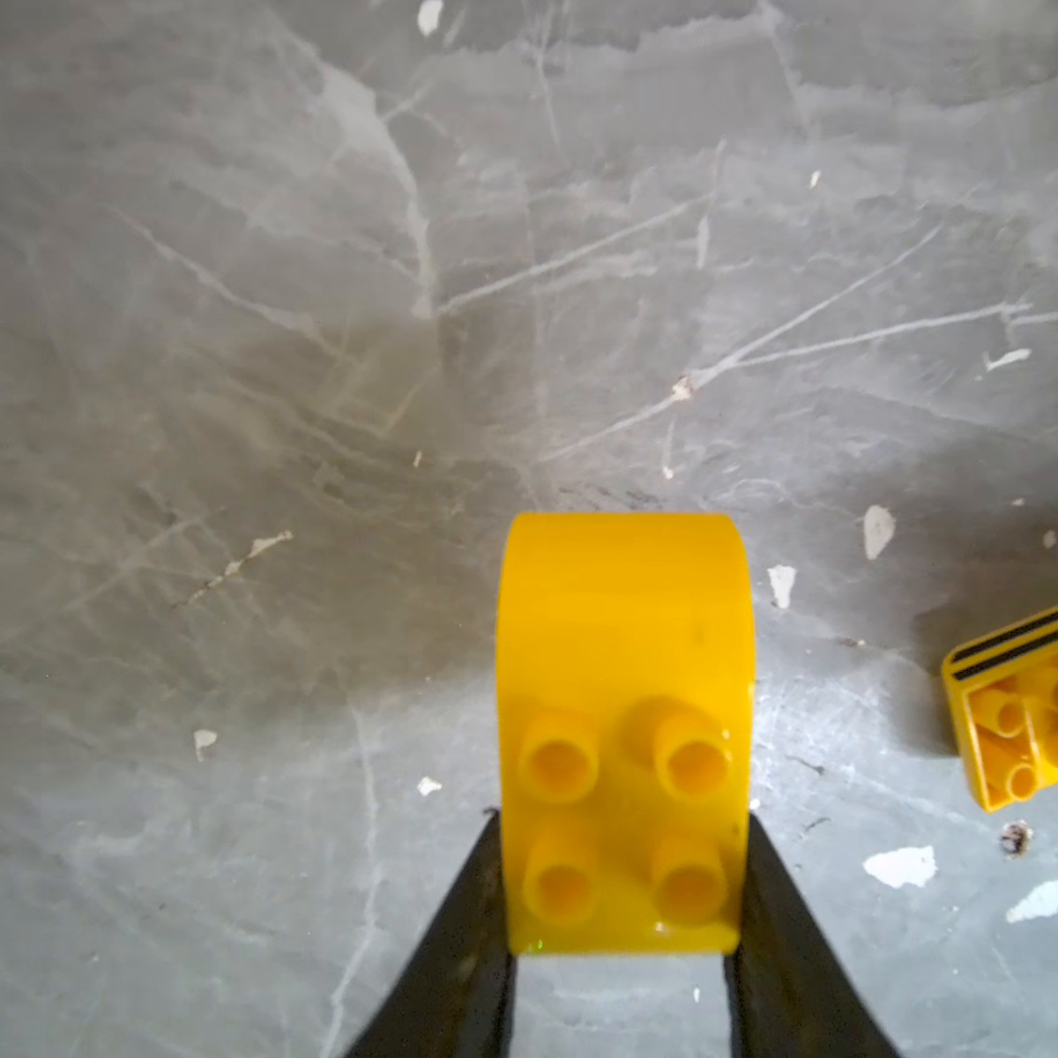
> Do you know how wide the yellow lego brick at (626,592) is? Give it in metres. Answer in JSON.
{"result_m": 0.031}
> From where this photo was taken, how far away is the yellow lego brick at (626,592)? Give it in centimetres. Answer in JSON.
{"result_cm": 7.3}
